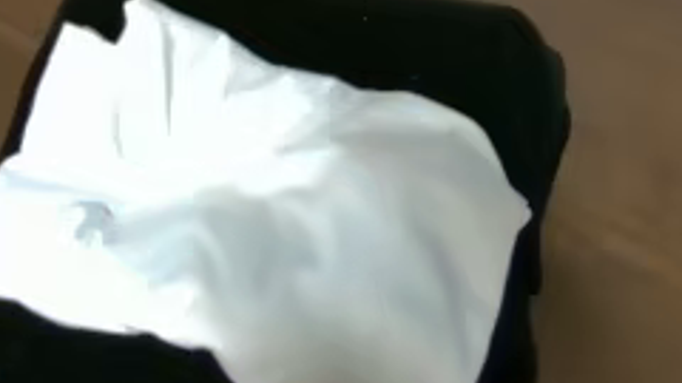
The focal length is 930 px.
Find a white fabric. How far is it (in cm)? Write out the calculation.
Pixel: (240, 208)
Edge pixels: (24, 132), (497, 304)
Apparent size = sqrt((497 - 24)^2 + (304 - 132)^2) = 503 px
Physical size ≈ 22.1 cm
Distance = focal length * physical size / apparent size = 930 * 22.1 / 503 = 40.9 cm
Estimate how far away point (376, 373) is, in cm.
36.8
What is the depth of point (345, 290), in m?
0.367
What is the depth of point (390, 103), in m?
0.432
